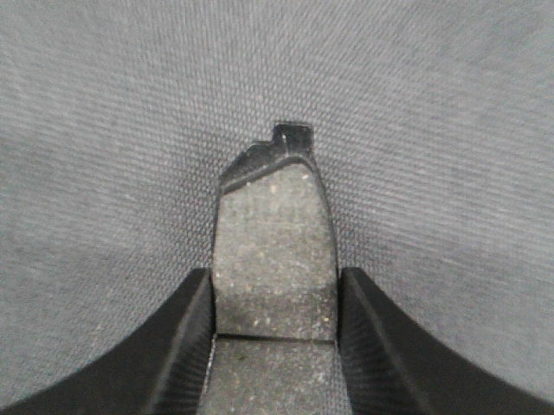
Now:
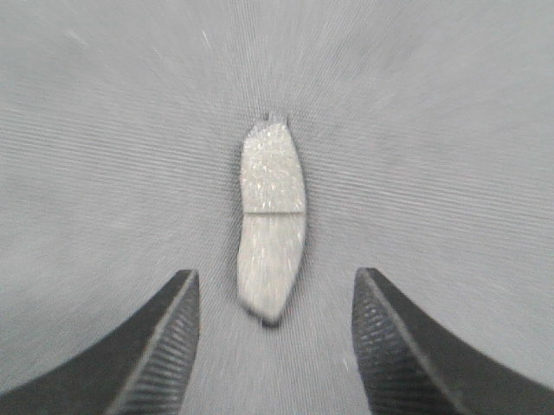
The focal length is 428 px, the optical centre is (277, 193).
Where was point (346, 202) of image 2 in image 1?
[390, 254]
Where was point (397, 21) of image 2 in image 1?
out of view
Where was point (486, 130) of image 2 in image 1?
out of view
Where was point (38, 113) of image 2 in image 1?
out of view
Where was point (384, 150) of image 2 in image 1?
[463, 179]
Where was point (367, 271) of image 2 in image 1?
on the gripper
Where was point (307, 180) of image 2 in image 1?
[336, 216]
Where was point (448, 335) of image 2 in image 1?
on the gripper
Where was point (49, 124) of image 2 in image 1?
out of view
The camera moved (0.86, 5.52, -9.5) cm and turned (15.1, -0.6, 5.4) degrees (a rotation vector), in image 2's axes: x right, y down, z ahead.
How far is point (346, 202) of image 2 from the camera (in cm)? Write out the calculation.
In image 1: (390, 254)
Lens distortion: small
Without the rotation = (390, 254) rotated by (-15.1, 0.6, -5.4) degrees = (415, 364)
Shift in y = 364 - 202 = 162 px
Pixels from centre = 364 - 193 = 171 px
Depth = (focal length · move down - pixels from centre · move ahead) / shift = (428 · 5.52 - 171 · (-9.5)) / 162 = (2362.56 - (-1624.5)) / 162 = 3987.06 / 162 = 24.6 cm
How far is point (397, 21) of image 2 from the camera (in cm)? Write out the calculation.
In image 1: out of view, so can't triangulate
Depth ≈ 25.7 cm
